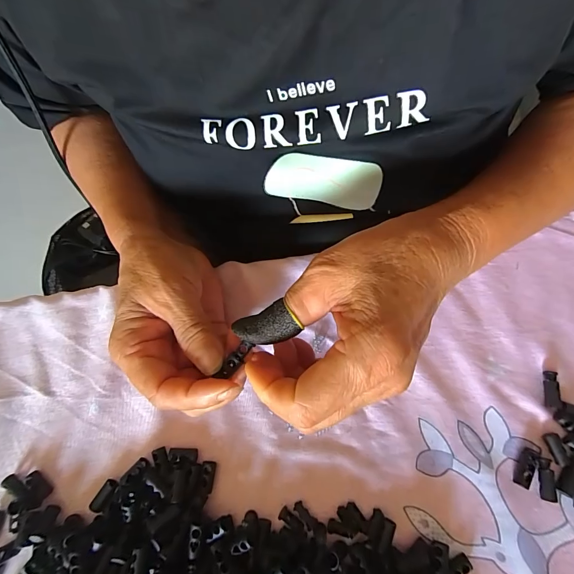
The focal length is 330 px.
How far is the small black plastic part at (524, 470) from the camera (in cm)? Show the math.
Edges: (531, 448), (518, 485)
True size ≈ 2.5 cm
Size in pixels = √((531 - 518)² + (485 - 448)²) = 39 px
Distance from the camera = focal length · true size / size in pixels = 330 · 2.5 / 39 = 21.2 cm
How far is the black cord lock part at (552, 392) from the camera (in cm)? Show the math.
Edges: (551, 370), (553, 410)
True size ≈ 2.7 cm
Size in pixels = √((553 - 551)² + (410 - 370)²) = 40 px
Distance from the camera = focal length · true size / size in pixels = 330 · 2.7 / 40 = 22.3 cm
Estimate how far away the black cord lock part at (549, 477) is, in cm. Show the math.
Edges: (544, 457), (549, 501)
True size ≈ 2.9 cm
Size in pixels = √((549 - 544)² + (501 - 457)²) = 44 px
Distance from the camera = focal length · true size / size in pixels = 330 · 2.9 / 44 = 21.8 cm
